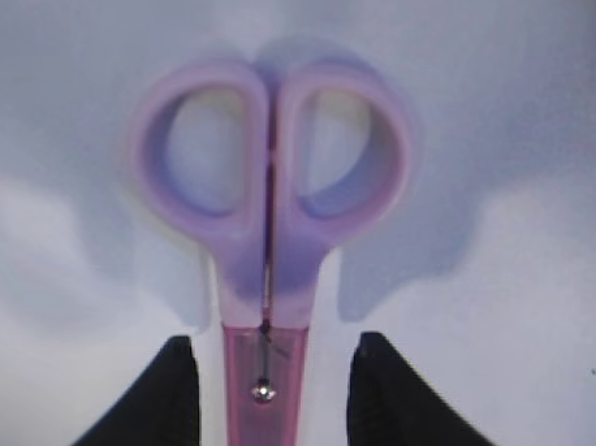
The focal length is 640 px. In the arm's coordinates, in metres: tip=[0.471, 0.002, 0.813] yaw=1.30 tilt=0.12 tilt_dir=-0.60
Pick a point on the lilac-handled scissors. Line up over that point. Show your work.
Lilac-handled scissors: pixel (272, 243)
Spot straight below the gripper: (271, 304)
Gap right in the image ~ 0.000 m
Gap up in the image ~ 0.014 m
Image right, in the arm's axes = (cos(yaw), sin(yaw)) = (cos(1.30), sin(1.30)) = (0.267, 0.964)
Image up, in the arm's axes = (-sin(yaw), cos(yaw)) = (-0.964, 0.267)
Move = gap right * image right + gap up * image up = 0.000 * (0.267, 0.964) + 0.014 * (-0.964, 0.267) = (-0.013, 0.004) m
New position = tip + move = (0.471, 0.002) + (-0.013, 0.004) = (0.458, 0.006) m
Distance to move = sqrt((-0.013)**2 + 0.004**2) = 0.014 m
Lined up before moving (within 0.02 m)? 0.014 < 0.02, so yes
